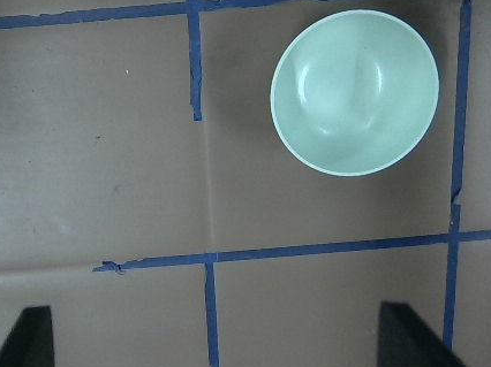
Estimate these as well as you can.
### Looking at the picture, what's the actual width of the green bowl?
A. 39 cm
B. 23 cm
C. 8 cm
D. 13 cm
D. 13 cm

### Estimate the camera's range to the green bowl.
A. 47 cm
B. 27 cm
C. 16 cm
A. 47 cm

